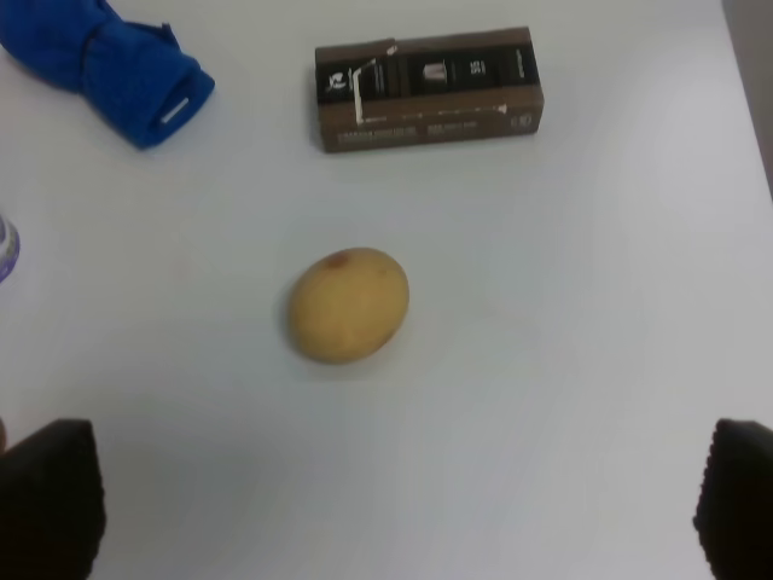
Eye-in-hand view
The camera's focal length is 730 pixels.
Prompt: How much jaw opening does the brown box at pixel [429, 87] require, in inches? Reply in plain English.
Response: A gripper closing on the brown box at pixel [429, 87] needs an opening of about 2.7 in.

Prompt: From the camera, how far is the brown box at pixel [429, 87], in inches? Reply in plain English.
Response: Measured from the camera, the brown box at pixel [429, 87] is 18.7 in away.

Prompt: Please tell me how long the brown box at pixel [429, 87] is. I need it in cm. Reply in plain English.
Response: The true length of the brown box at pixel [429, 87], not its pixel size, is 14.4 cm.

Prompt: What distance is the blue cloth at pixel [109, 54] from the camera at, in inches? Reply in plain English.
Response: Looking through the camera, the blue cloth at pixel [109, 54] is about 19.1 in away.

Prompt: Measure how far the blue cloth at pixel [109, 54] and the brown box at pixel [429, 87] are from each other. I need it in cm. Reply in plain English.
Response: The actual distance between the blue cloth at pixel [109, 54] and the brown box at pixel [429, 87] is close to 21.2 cm.

